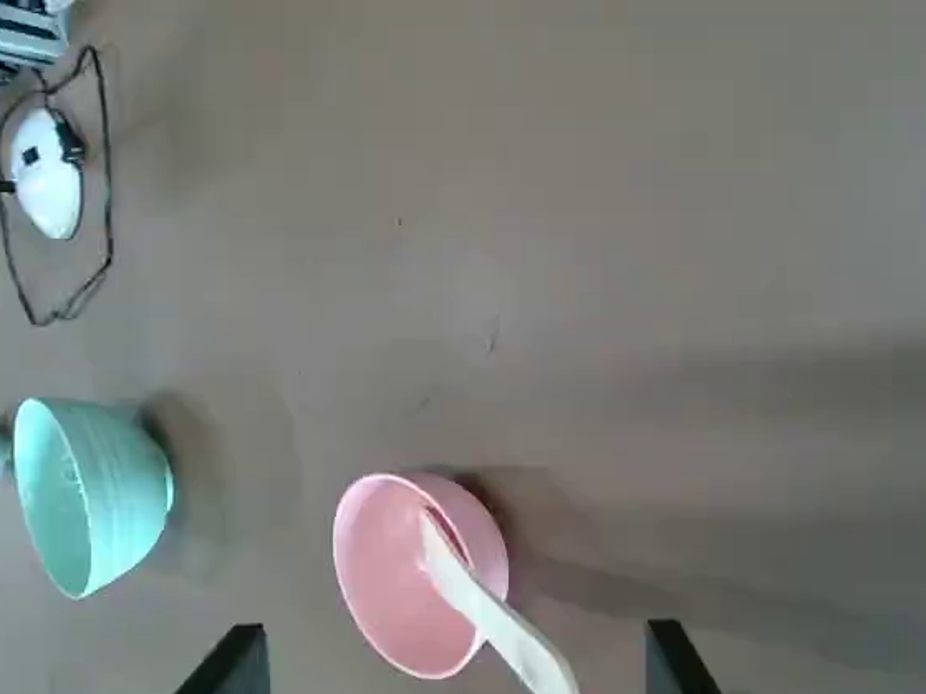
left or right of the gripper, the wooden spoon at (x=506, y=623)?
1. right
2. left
1

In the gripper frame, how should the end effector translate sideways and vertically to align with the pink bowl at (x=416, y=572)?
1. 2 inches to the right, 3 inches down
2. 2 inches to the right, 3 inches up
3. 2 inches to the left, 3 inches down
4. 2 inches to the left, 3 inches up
3

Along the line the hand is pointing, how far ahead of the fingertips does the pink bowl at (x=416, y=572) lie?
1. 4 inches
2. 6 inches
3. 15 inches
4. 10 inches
4

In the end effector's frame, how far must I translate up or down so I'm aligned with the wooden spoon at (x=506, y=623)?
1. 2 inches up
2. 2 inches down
2

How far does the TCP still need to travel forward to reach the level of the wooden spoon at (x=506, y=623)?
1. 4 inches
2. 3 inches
1

